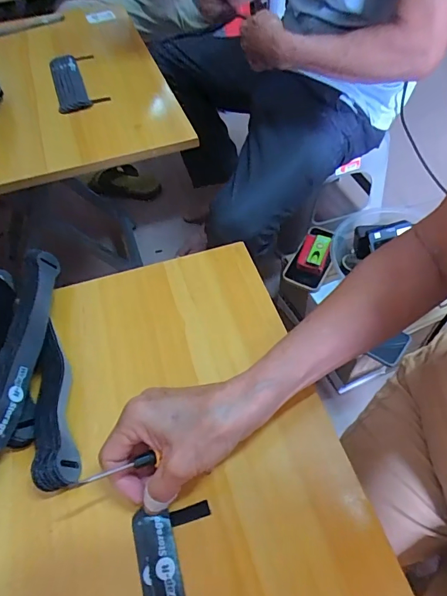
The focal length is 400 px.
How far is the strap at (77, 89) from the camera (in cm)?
69.8
